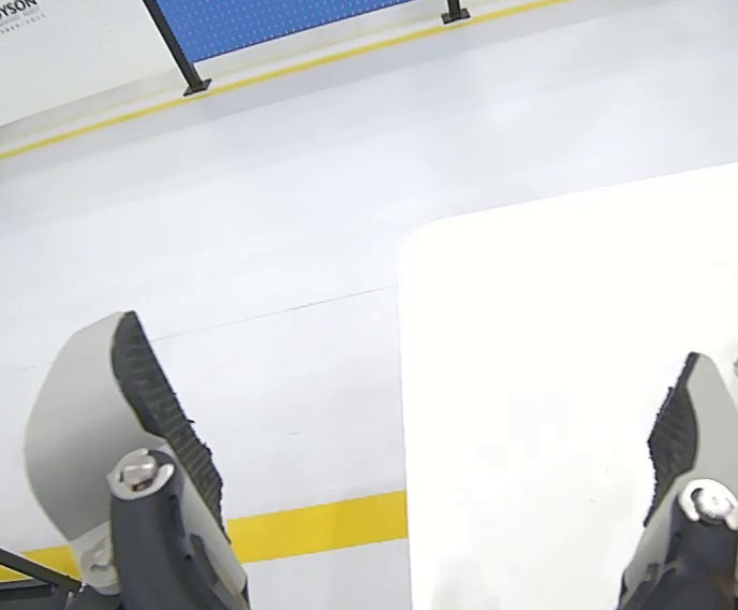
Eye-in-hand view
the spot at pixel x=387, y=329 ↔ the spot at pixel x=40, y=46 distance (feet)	8.7
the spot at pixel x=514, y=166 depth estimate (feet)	5.5
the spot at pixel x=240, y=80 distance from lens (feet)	9.2
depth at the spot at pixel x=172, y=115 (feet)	8.9
